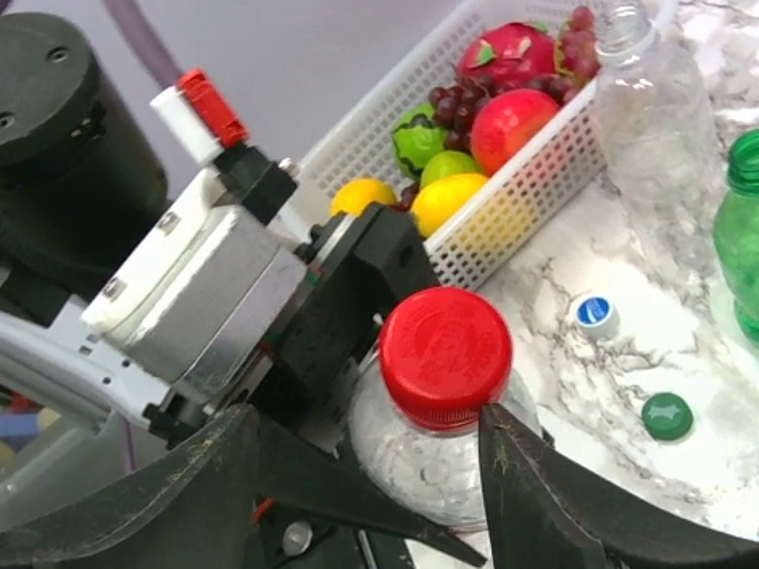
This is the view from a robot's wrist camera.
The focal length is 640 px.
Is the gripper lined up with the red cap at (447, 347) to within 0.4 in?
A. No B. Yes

A.

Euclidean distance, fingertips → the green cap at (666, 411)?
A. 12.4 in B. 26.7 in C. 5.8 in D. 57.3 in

A.

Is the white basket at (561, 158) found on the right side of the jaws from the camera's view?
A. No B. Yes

B.

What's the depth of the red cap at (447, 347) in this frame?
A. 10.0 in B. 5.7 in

B.

